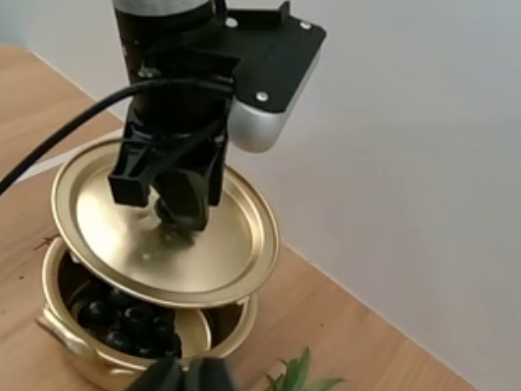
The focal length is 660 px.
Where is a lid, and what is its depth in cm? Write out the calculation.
Pixel: (162, 238)
Edges: (50, 191), (276, 261)
Span in the image = √((276 − 50)² + (261 − 191)²) = 237 px
Real span ≈ 16.8 cm
Depth = focal length × real span ÷ span in the image = 660 × 16.8 ÷ 237 = 46.8 cm
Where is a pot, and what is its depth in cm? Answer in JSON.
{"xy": [102, 361], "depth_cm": 44.4}
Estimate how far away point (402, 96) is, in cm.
54.9
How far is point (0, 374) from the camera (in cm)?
48.3
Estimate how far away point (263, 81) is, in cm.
35.8
